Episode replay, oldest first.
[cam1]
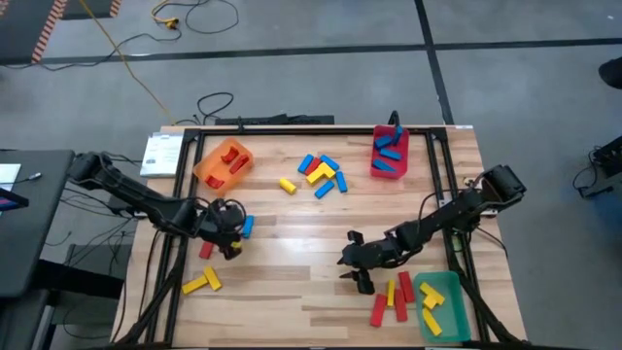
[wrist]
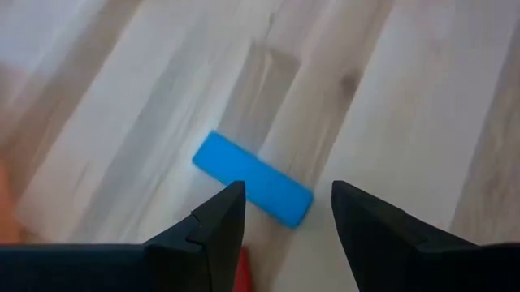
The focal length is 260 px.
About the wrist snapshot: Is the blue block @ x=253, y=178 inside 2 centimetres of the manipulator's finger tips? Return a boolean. false
